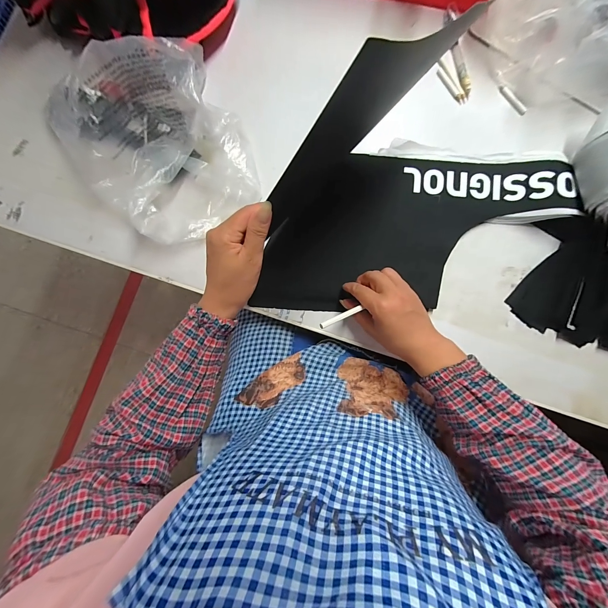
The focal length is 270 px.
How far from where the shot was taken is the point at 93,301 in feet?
4.11

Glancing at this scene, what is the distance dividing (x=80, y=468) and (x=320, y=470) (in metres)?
0.23

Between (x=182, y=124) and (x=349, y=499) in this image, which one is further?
(x=182, y=124)

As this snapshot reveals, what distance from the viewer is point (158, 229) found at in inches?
15.61

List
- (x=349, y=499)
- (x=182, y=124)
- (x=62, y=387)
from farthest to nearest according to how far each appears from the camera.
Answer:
(x=62, y=387)
(x=182, y=124)
(x=349, y=499)

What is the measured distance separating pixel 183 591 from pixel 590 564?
283 mm

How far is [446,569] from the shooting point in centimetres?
16.1

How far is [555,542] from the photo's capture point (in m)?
0.23

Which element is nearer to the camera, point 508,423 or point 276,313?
point 508,423

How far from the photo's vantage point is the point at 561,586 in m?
0.19

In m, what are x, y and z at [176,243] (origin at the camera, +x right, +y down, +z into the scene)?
(-0.198, -0.094, 0.414)

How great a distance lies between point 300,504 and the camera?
7.42 inches

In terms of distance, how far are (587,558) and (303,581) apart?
0.723 feet

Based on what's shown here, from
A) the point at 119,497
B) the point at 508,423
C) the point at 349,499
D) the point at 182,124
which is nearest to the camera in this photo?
the point at 349,499

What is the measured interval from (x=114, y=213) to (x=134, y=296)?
912mm

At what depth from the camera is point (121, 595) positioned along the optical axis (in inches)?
5.52

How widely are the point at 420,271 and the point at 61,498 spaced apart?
483 mm

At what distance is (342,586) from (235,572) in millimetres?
61

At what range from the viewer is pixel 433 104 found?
0.44 m

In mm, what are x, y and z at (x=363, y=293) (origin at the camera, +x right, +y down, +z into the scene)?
(76, -13, 341)

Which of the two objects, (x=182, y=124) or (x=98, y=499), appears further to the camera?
(x=182, y=124)

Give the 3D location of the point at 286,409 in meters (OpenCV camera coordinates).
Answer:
(-0.022, 0.130, 0.327)

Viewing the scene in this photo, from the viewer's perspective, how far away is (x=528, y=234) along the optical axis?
0.42m
